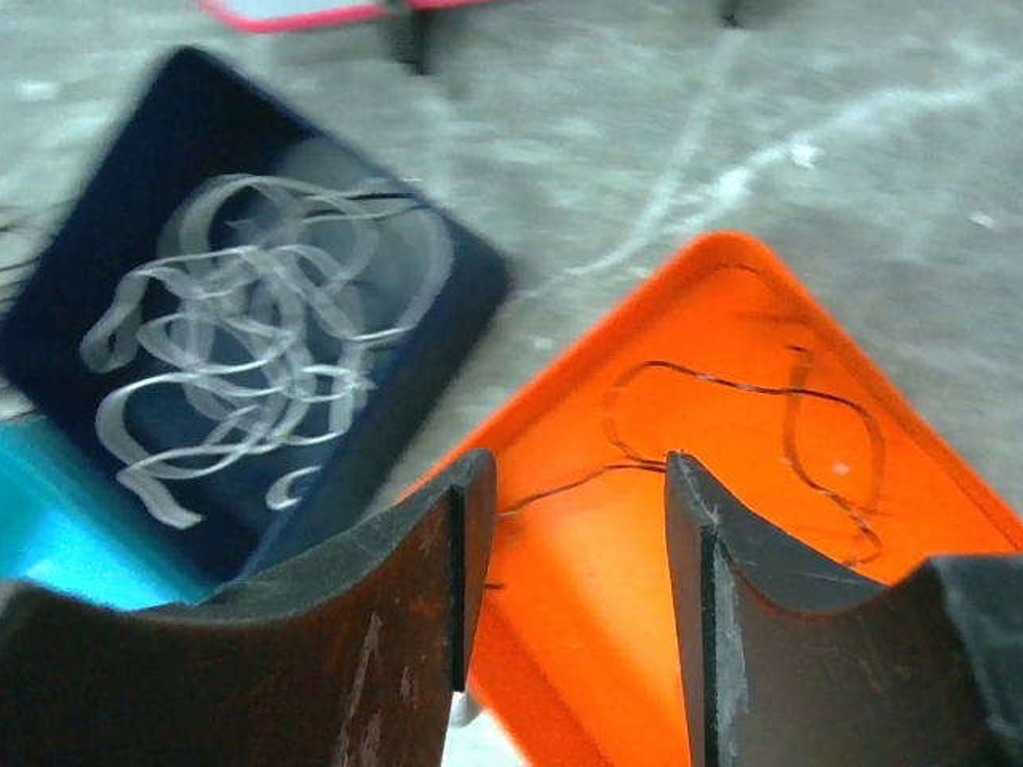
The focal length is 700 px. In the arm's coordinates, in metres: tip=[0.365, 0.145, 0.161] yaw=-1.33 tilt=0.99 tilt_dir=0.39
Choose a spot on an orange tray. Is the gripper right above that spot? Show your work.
Orange tray: at (576, 679)
Spot straight below the gripper: (672, 460)
Offset right in the picture ~ -0.043 m
Offset up in the picture ~ -0.095 m
Picture right, in the arm's axes = (cos(yaw), sin(yaw)) = (cos(-1.33), sin(-1.33)) = (0.238, -0.971)
Picture up, in the arm's axes = (-sin(yaw), cos(yaw)) = (0.971, 0.238)
Move = offset right * picture right + offset up * picture up = -0.043 * (0.238, -0.971) + (-0.095) * (0.971, 0.238) = (-0.102, 0.019) m
Target = tip + move = (0.365, 0.145) + (-0.102, 0.019) = (0.263, 0.164) m
Length of the move = sqrt((-0.102)**2 + 0.019**2) = 0.104 m
Lined up (within 0.02 m)? 0.104 >= 0.02, so no
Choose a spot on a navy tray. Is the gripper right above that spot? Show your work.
Navy tray: at (210, 127)
Spot straight below the gripper: (672, 460)
Offset right in the picture ~ -0.232 m
Offset up in the picture ~ 0.166 m
Picture right, in the arm's axes = (cos(yaw), sin(yaw)) = (cos(-1.33), sin(-1.33)) = (0.238, -0.971)
Picture up, in the arm's axes = (-sin(yaw), cos(yaw)) = (0.971, 0.238)
Move = offset right * picture right + offset up * picture up = -0.232 * (0.238, -0.971) + 0.166 * (0.971, 0.238) = (0.106, 0.265) m
Target = tip + move = (0.365, 0.145) + (0.106, 0.265) = (0.471, 0.410) m
Length of the move = sqrt(0.106**2 + 0.265**2) = 0.285 m
Lined up (within 0.02 m)? 0.285 >= 0.02, so no
